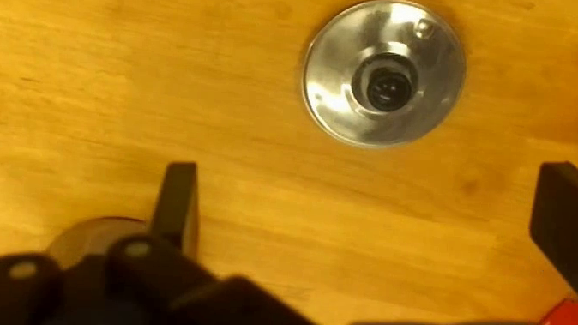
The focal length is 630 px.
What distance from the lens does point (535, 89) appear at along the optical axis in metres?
0.388

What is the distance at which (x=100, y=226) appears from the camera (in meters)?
0.418

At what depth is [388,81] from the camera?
1.200 ft

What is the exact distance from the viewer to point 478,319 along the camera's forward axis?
0.484 meters

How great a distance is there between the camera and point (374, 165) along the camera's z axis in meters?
0.414

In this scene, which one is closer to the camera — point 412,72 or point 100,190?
point 412,72

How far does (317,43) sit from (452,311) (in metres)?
0.236

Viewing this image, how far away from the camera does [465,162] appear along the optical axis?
0.414 metres

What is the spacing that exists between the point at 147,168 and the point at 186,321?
1.079 ft

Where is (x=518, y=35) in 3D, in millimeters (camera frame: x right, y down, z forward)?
(134, -75, 371)

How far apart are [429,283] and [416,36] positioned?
191mm

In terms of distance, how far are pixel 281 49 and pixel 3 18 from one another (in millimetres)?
165

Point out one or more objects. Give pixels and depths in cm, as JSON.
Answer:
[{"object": "kettle", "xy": [88, 238], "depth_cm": 40.7}]

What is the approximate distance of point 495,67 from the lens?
381 millimetres

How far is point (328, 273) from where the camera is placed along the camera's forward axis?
0.459 m

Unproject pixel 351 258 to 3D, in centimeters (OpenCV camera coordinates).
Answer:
(4.3, 6.7, 45.2)

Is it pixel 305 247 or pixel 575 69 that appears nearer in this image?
pixel 575 69

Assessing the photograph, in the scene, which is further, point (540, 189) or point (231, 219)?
point (231, 219)
